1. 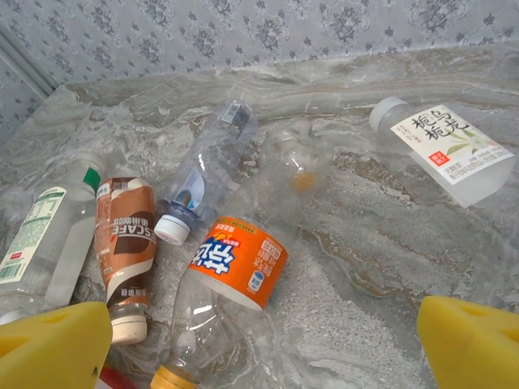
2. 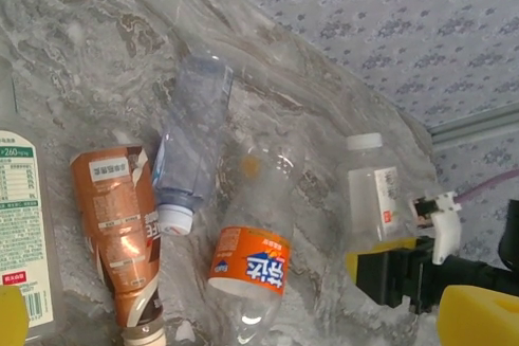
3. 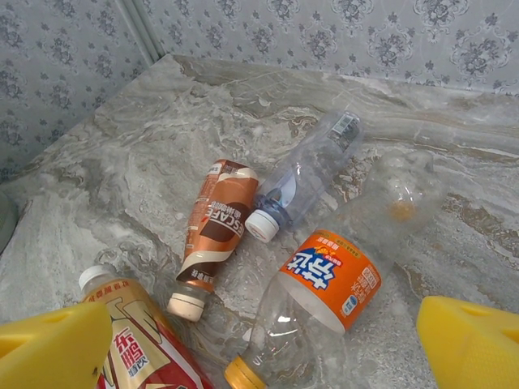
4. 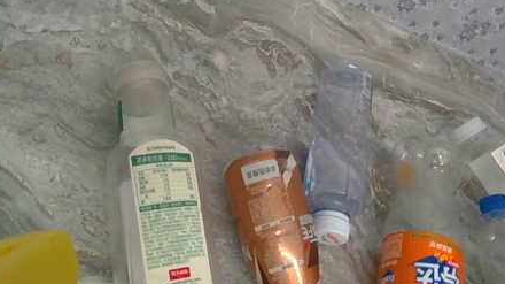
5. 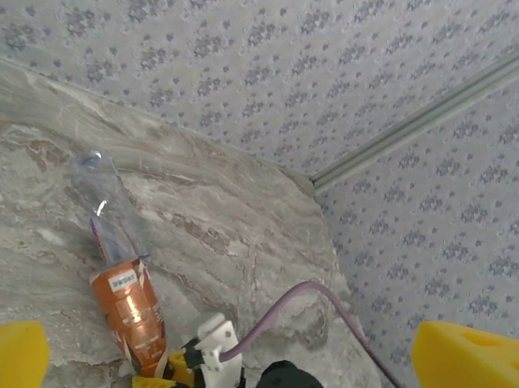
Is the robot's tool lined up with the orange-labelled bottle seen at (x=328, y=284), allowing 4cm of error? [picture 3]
No.
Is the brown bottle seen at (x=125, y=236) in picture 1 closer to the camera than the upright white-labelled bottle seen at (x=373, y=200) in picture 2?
Yes.
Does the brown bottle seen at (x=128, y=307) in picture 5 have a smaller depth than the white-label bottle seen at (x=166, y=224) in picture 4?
No.
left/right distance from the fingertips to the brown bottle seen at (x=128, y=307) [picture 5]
9.9cm left.
